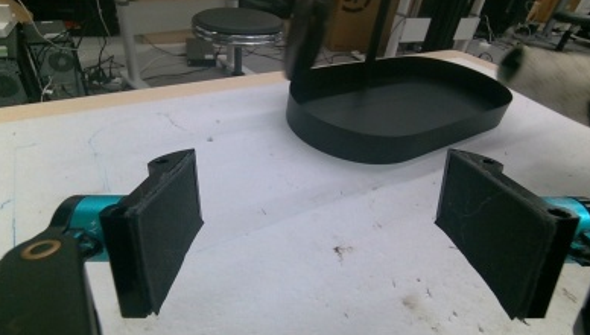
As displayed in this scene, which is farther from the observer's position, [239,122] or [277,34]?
[277,34]

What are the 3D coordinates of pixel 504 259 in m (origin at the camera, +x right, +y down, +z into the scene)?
(0.050, 0.022, 0.079)

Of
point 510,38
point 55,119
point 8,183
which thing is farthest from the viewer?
point 510,38

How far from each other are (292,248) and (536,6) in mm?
4531

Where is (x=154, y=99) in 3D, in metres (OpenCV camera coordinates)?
(-0.150, -0.072, 0.348)

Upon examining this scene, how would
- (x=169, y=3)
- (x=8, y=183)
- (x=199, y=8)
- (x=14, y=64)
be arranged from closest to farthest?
(x=8, y=183), (x=14, y=64), (x=169, y=3), (x=199, y=8)

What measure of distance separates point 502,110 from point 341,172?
219 millimetres

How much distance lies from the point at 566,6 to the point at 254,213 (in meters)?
4.735

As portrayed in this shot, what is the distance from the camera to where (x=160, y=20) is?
5.238 feet

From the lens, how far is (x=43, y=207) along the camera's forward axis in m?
0.215

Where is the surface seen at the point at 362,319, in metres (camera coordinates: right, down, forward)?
(0.037, 0.082, 0.179)

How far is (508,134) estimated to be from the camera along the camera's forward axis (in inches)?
14.86

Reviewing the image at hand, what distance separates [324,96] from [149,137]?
203 mm

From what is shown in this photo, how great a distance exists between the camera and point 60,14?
6.896 feet

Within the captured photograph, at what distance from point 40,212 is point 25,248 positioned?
0.620ft

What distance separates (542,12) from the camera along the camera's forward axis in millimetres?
3585

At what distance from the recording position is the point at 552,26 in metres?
3.495

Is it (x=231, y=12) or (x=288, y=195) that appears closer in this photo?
(x=288, y=195)

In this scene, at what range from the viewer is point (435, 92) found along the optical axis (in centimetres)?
45.7

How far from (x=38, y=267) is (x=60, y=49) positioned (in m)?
1.563

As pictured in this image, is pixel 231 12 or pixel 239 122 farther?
pixel 231 12

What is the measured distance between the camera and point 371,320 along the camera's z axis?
0.588ft

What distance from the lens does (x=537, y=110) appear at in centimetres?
44.6
